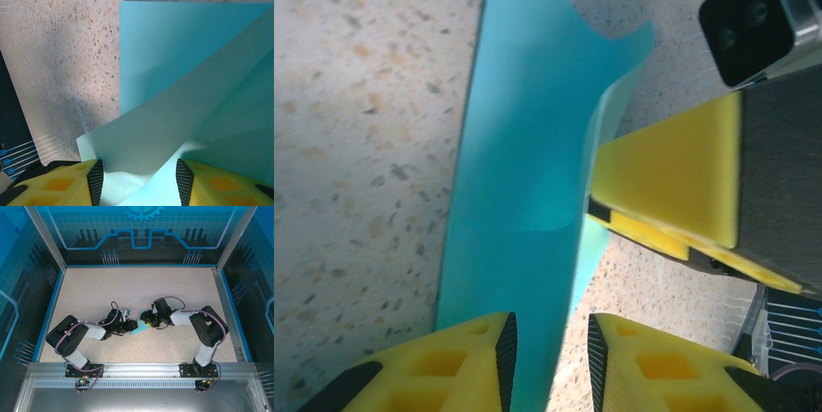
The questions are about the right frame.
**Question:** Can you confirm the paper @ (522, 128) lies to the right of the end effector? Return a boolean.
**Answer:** false

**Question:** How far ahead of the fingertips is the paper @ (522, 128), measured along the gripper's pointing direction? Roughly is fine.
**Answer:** Roughly 5 centimetres ahead of the tips.

